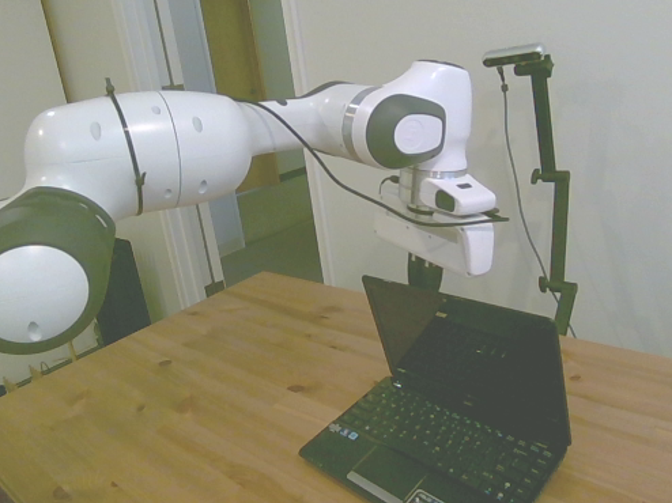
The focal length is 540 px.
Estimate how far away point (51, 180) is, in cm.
41.7
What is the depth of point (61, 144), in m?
0.418
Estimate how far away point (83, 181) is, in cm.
42.4
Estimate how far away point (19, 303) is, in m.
0.355
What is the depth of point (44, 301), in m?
0.363
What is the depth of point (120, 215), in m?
0.457
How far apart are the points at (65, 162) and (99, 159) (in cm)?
2.4
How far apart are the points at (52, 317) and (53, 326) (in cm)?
0.8
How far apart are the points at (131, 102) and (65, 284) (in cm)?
16.4
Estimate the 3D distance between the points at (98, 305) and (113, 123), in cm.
14.6
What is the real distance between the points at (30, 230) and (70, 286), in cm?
4.6
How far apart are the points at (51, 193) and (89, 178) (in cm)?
3.7
